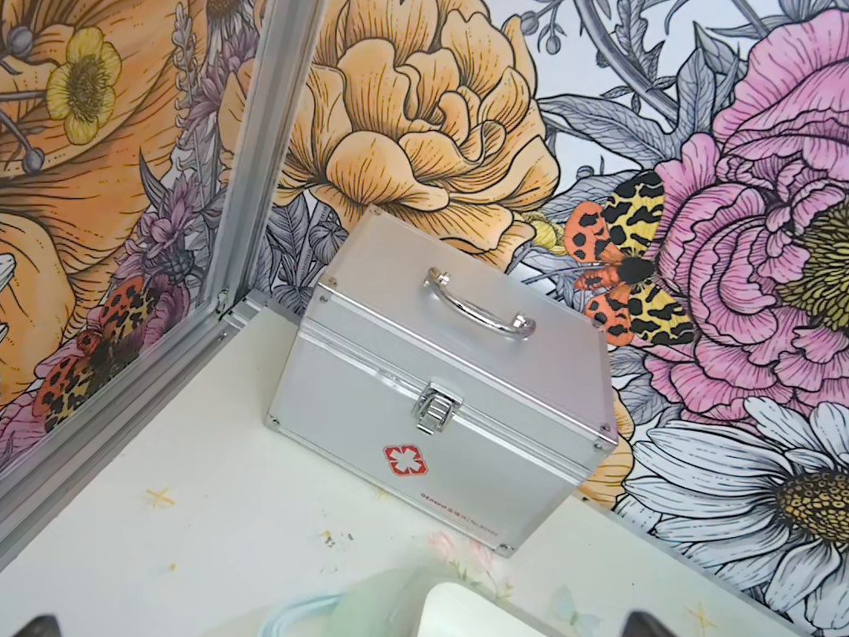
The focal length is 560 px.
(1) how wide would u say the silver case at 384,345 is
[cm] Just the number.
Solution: 24.7
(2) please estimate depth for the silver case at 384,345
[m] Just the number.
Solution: 0.432
